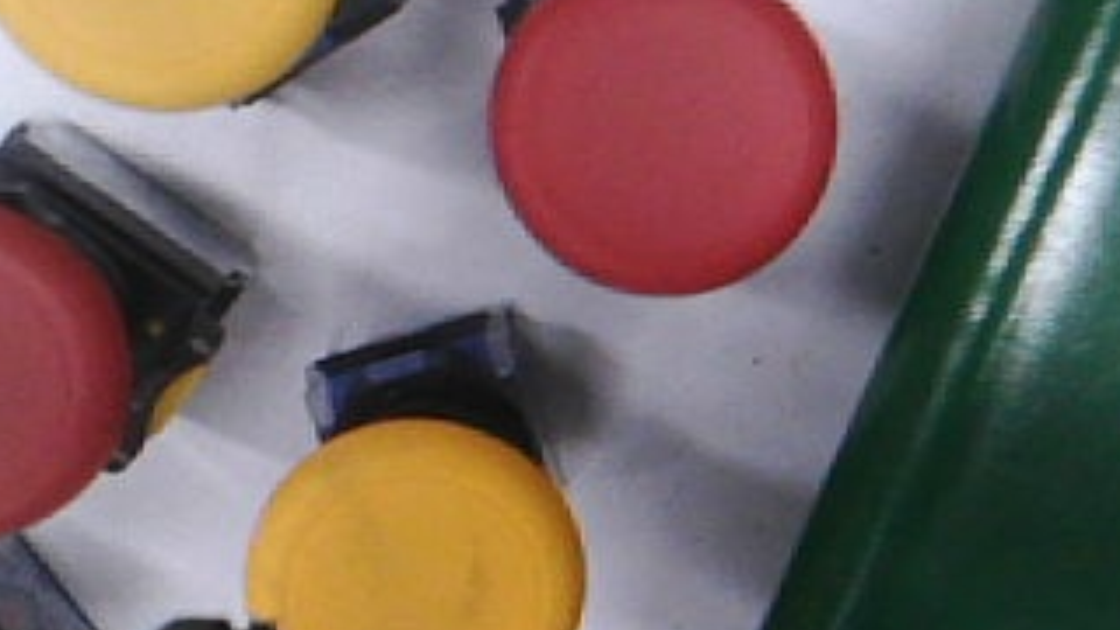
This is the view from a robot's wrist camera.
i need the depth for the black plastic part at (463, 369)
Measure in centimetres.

24.0

